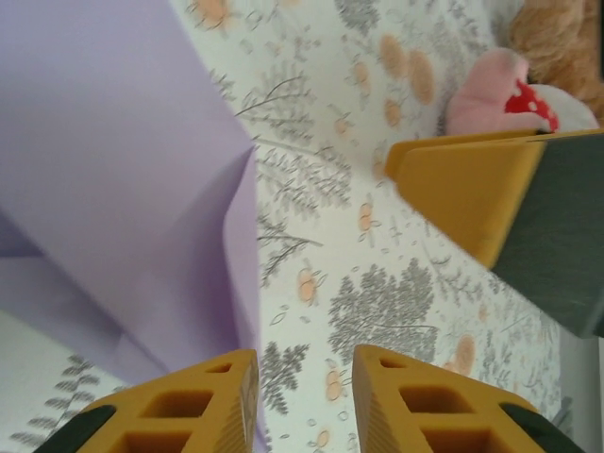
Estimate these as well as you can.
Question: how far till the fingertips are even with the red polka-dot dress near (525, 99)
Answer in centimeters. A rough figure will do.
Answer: about 22 centimeters

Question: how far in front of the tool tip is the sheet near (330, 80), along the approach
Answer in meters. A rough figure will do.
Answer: about 0.15 meters

